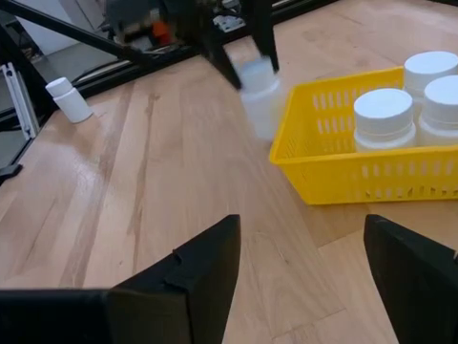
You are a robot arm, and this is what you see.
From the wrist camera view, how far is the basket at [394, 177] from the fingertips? about 11.9 centimeters
